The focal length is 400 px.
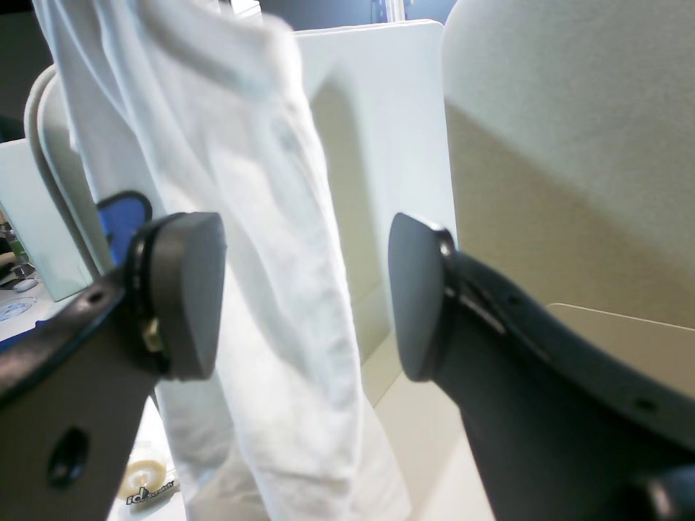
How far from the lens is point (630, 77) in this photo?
0.36 metres

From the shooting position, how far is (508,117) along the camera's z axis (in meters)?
0.45

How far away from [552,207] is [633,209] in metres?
0.08

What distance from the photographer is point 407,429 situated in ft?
1.54

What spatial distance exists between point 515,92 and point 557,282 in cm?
23.0

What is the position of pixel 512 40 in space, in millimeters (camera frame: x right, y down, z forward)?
(168, -226, 414)

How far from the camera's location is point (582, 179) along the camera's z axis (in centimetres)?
43.4

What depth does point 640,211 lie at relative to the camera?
1.344 ft

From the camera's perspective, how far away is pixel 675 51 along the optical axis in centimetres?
33.4

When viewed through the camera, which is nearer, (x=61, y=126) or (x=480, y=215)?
(x=61, y=126)

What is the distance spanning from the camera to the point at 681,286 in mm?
411

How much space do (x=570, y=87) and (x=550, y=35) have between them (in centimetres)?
5.3

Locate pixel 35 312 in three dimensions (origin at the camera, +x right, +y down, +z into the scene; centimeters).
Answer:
(-98.8, 16.4, 120.0)

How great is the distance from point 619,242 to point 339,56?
384 millimetres

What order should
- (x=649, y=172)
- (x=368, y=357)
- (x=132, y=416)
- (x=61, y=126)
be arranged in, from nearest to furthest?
(x=132, y=416), (x=61, y=126), (x=649, y=172), (x=368, y=357)

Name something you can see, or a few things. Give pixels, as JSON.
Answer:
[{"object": "hanging t-shirt", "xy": [283, 312]}]

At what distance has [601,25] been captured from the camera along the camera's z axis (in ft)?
1.17
